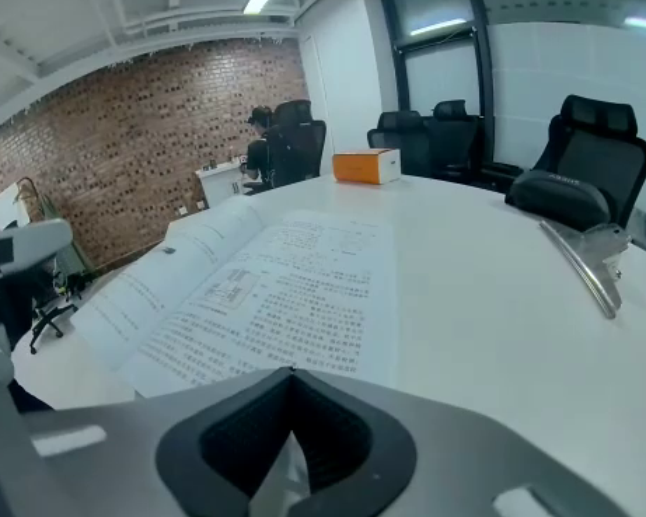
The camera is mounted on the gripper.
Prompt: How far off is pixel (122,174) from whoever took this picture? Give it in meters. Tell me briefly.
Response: Relative to the camera, pixel (122,174) sits at a depth of 1.714 m.

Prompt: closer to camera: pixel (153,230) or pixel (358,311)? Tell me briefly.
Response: Between pixel (153,230) and pixel (358,311), the one more in the foreground is pixel (358,311).

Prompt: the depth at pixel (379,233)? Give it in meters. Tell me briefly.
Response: In this image, the depth of pixel (379,233) is roughly 0.250 m.

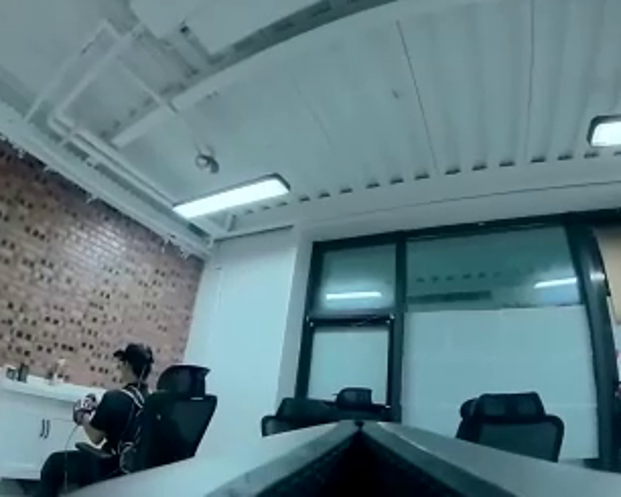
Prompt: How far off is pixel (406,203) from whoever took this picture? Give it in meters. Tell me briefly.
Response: Relative to the camera, pixel (406,203) sits at a depth of 2.543 m.

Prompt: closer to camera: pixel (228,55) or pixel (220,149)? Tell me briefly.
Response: Between pixel (228,55) and pixel (220,149), the one more in the foreground is pixel (228,55).

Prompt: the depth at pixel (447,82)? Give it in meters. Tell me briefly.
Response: In this image, the depth of pixel (447,82) is roughly 1.692 m.

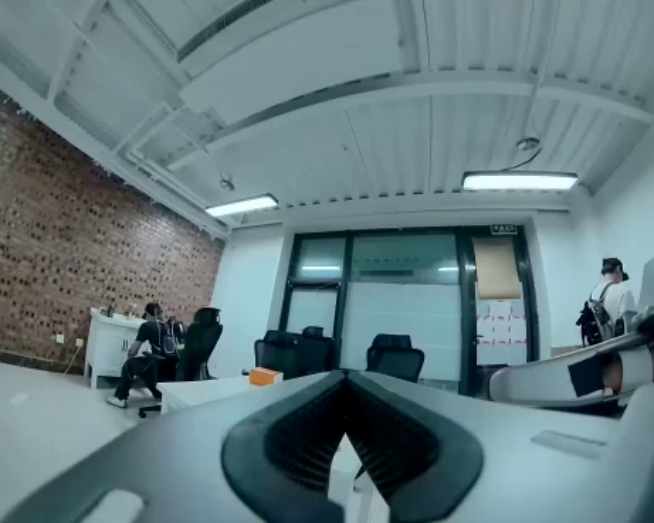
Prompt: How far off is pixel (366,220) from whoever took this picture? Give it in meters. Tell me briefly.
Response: Relative to the camera, pixel (366,220) sits at a depth of 2.927 m.

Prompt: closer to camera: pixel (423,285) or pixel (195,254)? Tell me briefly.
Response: Between pixel (423,285) and pixel (195,254), the one more in the foreground is pixel (423,285).

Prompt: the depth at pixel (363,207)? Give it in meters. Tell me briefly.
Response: In this image, the depth of pixel (363,207) is roughly 2.851 m.

